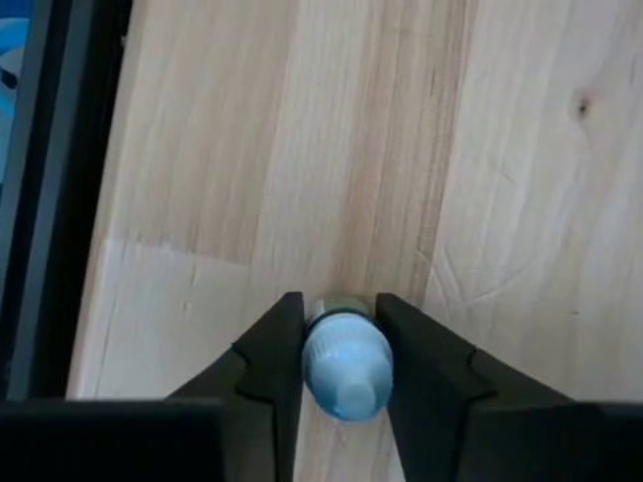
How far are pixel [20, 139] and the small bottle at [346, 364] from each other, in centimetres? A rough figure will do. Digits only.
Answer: 11
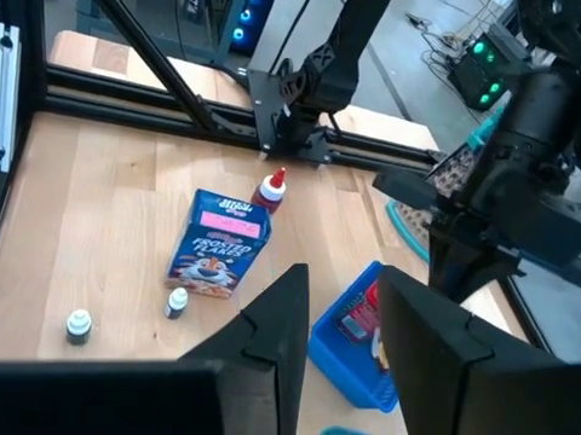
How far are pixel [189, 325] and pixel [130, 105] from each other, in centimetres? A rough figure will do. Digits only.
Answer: 34
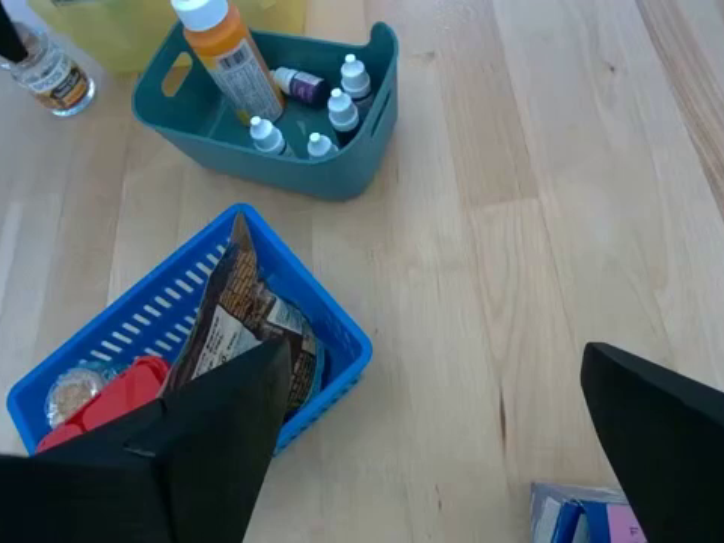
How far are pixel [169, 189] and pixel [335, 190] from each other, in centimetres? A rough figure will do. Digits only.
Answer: 13
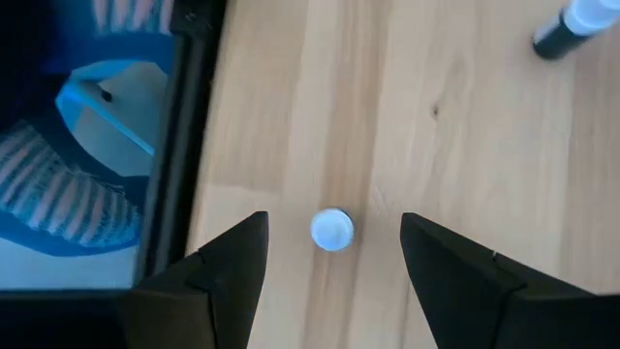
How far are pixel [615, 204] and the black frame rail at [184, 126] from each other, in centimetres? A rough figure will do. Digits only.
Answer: 22
